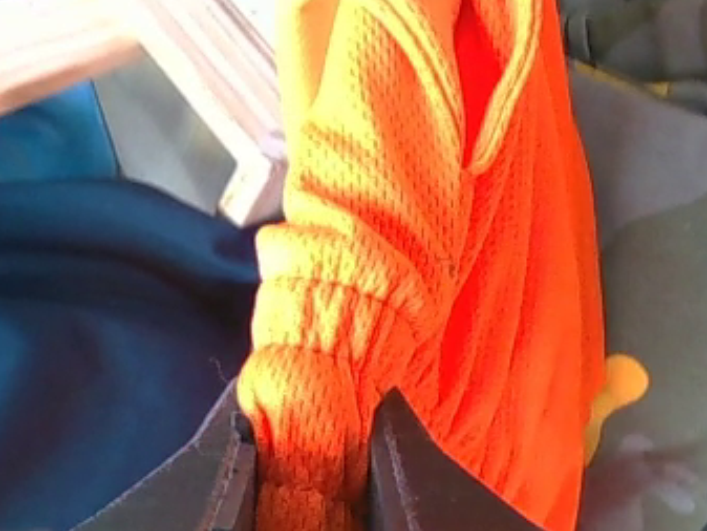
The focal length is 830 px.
Q: closer to camera: point (162,502) or point (687,267)? Reply in plain English.
A: Point (162,502) is in front.
Q: Say which is more distant from the camera: point (238,435) or point (691,317). Reply in plain English.
A: Point (691,317), it's more distant.
Q: Which is more close to camera, point (663,45) or point (458,345)? Reply in plain English.
A: That would be point (458,345).
Q: depth from camera for point (466,198)
Roughly is fine. Reply in plain English.
A: About 138 millimetres.
Q: Point (458,345) from point (691,317), distance? Roughly is fine. Reply in plain English.
A: approx 137 millimetres
